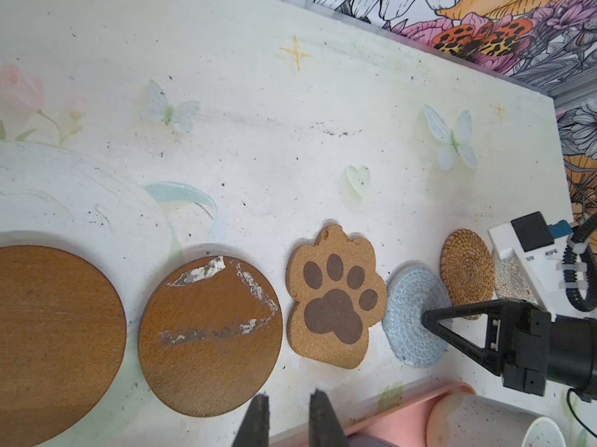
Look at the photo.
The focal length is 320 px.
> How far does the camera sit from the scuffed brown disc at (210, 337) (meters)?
0.235
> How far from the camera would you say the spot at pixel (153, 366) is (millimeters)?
214
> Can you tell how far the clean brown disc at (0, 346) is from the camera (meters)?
0.179
